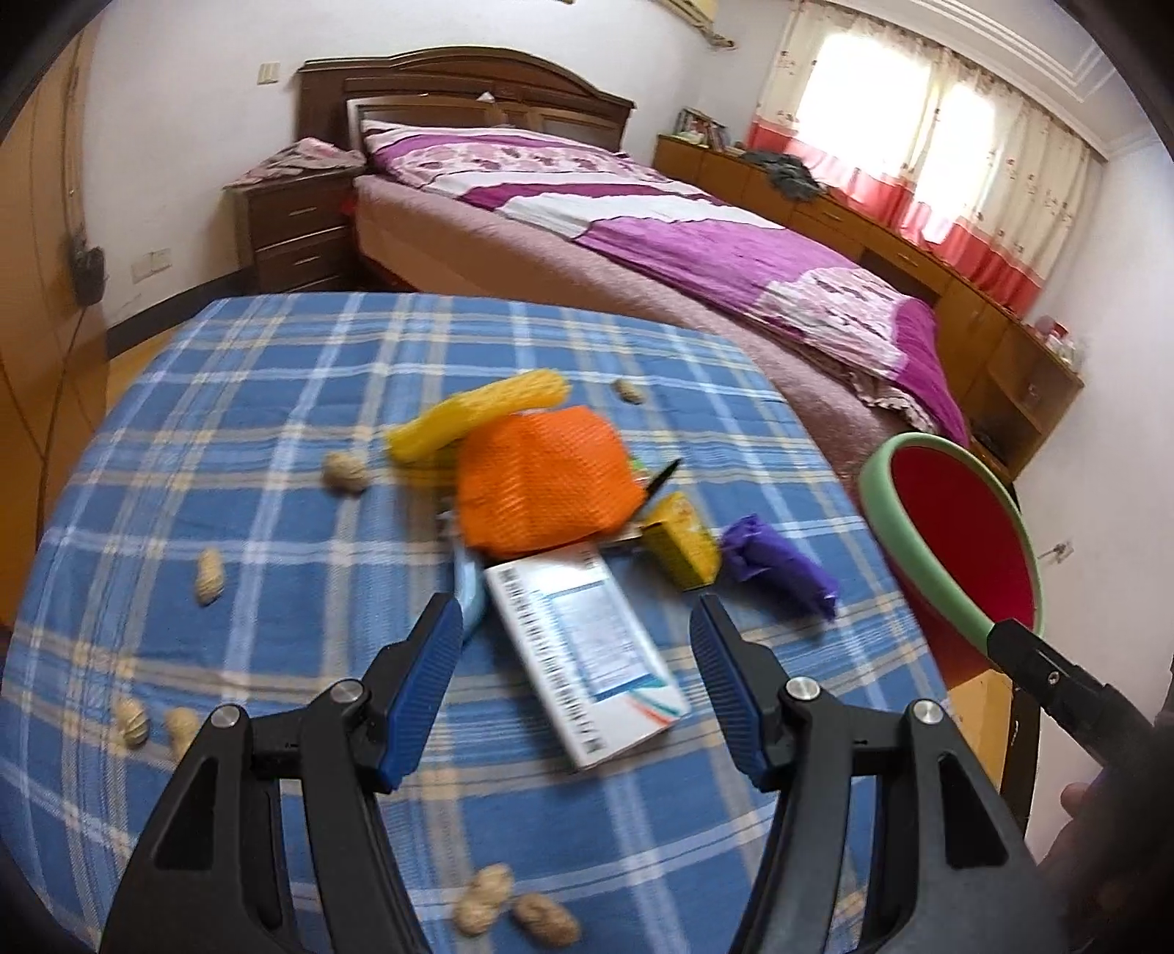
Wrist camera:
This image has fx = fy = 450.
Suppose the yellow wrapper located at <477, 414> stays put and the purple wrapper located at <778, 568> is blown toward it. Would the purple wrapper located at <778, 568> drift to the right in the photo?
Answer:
no
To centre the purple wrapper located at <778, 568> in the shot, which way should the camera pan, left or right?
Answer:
right
